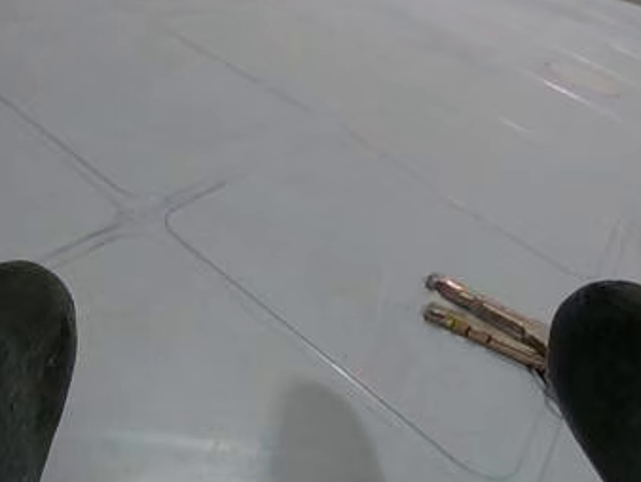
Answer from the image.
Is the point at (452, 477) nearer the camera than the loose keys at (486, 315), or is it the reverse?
the point at (452, 477)
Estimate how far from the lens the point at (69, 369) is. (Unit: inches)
roughly 3.8in
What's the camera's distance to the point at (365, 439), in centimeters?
roughly 15.9cm
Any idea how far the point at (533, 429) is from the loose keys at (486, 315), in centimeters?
roughly 3.9cm
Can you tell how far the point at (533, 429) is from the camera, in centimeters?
roughly 18.0cm
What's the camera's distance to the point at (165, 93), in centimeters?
roughly 27.5cm
